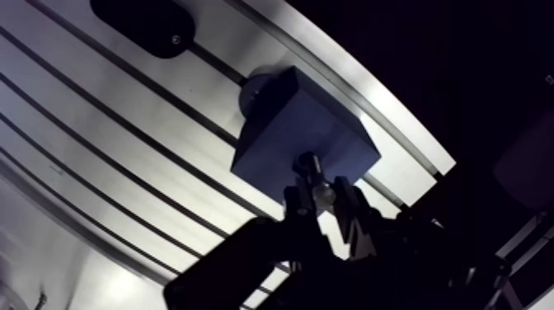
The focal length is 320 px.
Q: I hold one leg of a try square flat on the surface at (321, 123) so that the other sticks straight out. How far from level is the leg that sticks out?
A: 88°
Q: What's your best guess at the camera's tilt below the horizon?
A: 62°
